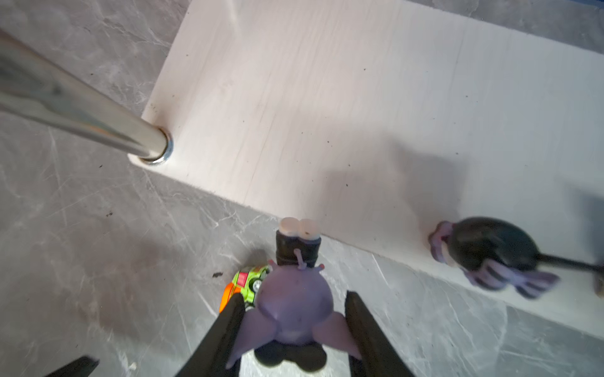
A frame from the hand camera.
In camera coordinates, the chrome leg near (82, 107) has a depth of 4.2 inches.
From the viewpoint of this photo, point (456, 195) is 6.2 inches away.
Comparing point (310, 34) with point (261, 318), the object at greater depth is point (310, 34).
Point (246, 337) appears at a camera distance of 3.2 inches.
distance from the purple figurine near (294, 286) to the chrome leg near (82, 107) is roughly 5.2 inches
